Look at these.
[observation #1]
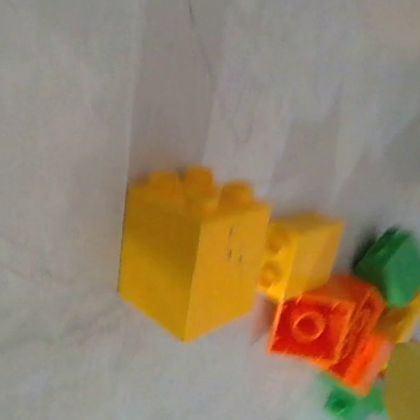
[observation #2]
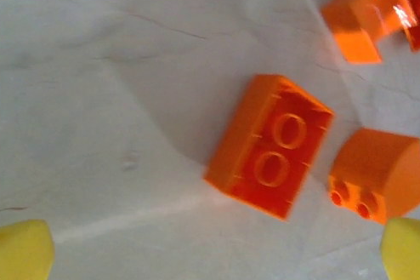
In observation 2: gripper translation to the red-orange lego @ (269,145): 2.1 cm right, 0.4 cm up, 4.2 cm forward
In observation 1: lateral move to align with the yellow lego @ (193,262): 1.5 cm right
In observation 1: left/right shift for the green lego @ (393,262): 13.7 cm right
